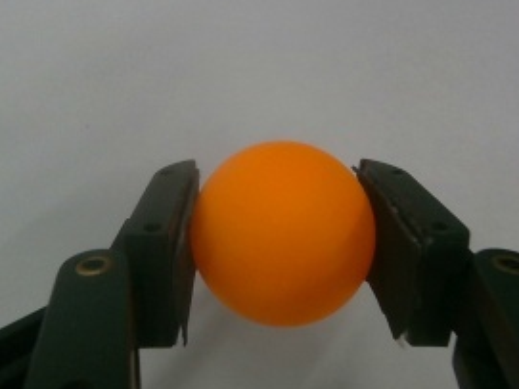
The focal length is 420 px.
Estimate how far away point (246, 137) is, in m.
0.17
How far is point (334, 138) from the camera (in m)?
0.17
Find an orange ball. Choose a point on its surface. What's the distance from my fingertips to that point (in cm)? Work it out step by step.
Where the fingertips would meet: at (273, 196), depth ≈ 11.4 cm
Orange ball: at (284, 223), depth ≈ 6.7 cm
Forward = object depth - fingertip depth = 6.7 - 11.4 = -4.7 cm
Right of the fingertips ≈ -0.2 cm
Down from the fingertips ≈ 0.1 cm
Distance = sqrt(forward^2 + right^2 + down^2) = sqrt((-4.7)^2 + (-0.2)^2 + 0.1^2) = 4.7 cm
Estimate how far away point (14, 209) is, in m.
0.14
